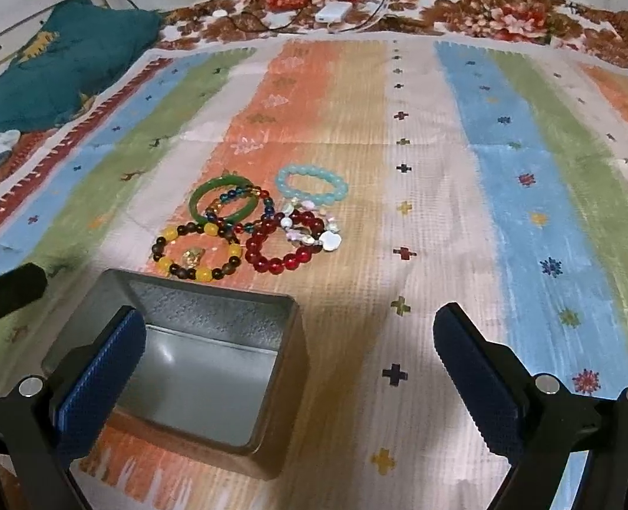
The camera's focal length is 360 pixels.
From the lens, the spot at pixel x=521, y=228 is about 11.6 inches away.
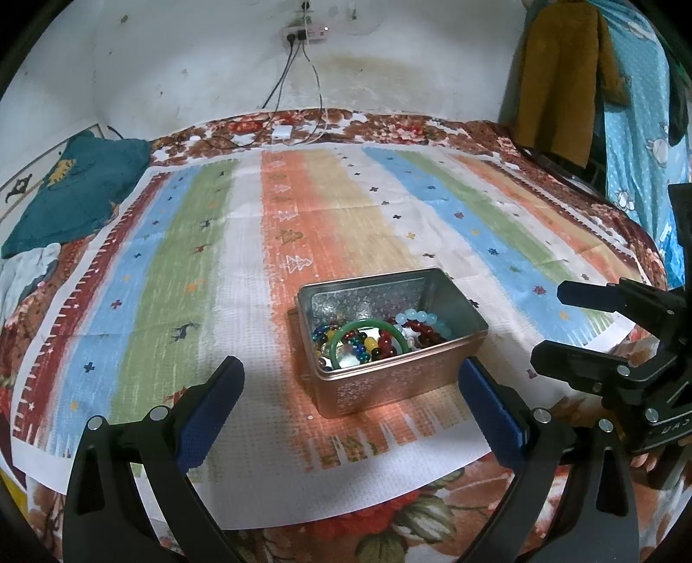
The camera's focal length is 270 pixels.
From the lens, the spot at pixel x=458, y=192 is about 22.8 inches away.
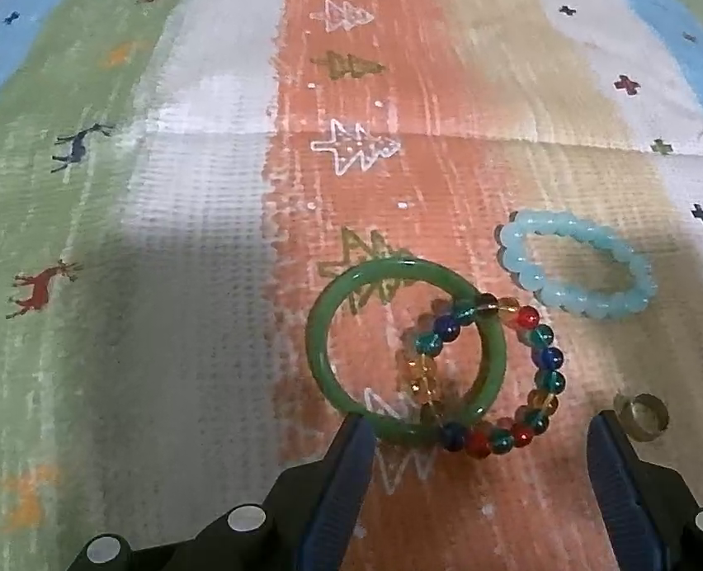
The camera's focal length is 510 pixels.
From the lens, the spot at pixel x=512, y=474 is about 6.4 inches away.
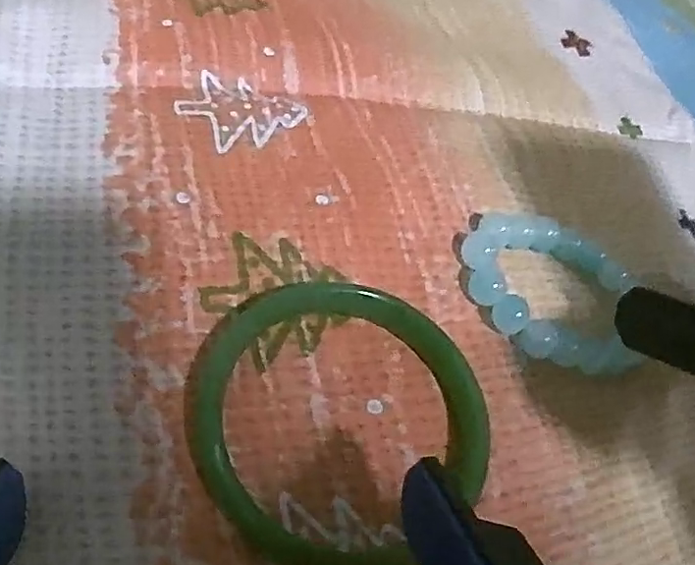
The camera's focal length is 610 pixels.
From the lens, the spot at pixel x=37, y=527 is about 4.0 inches away.
